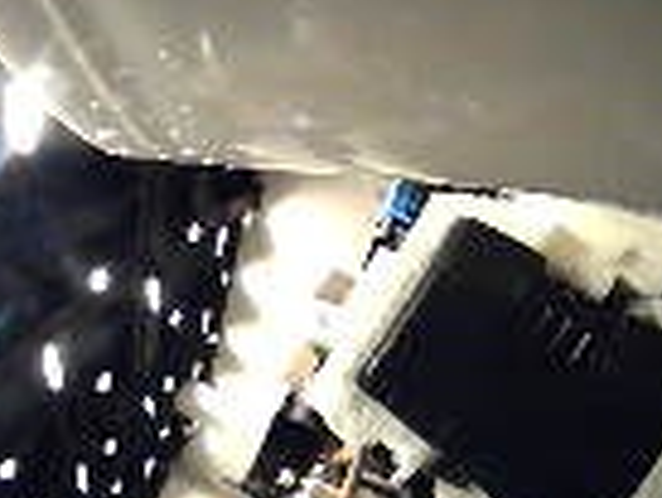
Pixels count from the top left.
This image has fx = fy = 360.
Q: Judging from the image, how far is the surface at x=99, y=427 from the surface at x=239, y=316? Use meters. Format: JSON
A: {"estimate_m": 3.11}
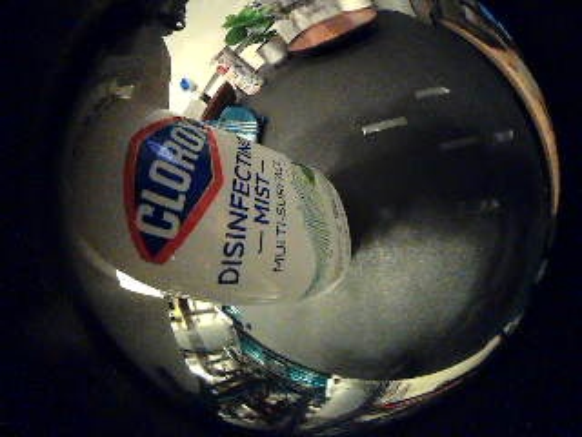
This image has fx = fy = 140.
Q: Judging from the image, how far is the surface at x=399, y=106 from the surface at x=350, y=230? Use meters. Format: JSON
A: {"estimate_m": 0.15}
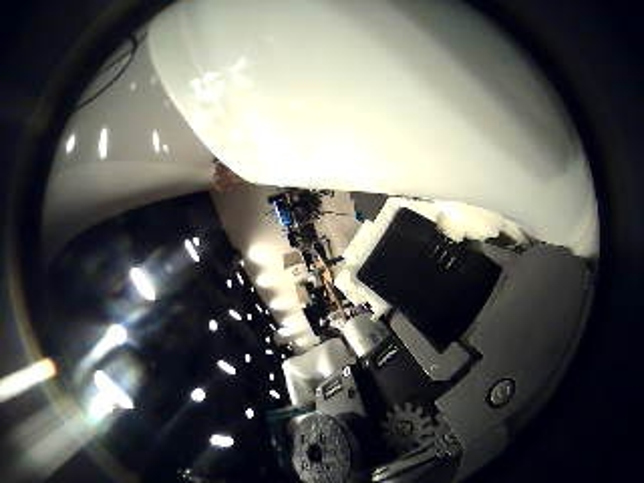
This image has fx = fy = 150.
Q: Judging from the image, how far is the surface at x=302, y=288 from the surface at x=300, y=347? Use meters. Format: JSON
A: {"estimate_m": 3.00}
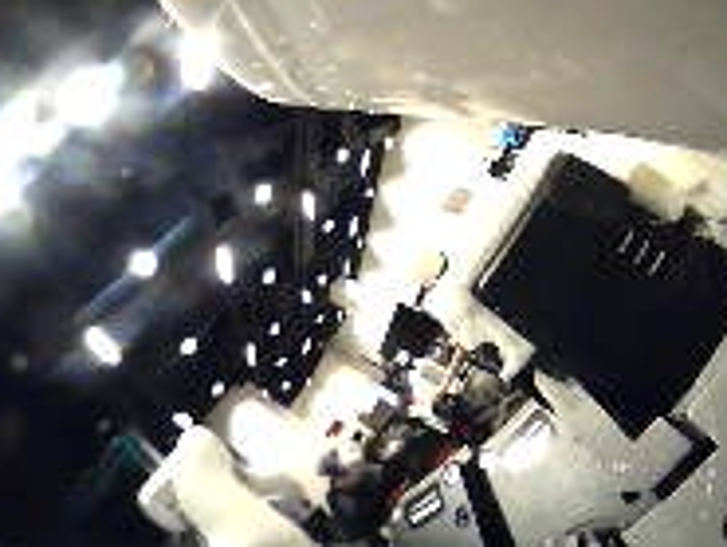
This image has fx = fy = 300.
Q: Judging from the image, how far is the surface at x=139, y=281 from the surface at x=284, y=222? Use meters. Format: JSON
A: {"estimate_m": 2.43}
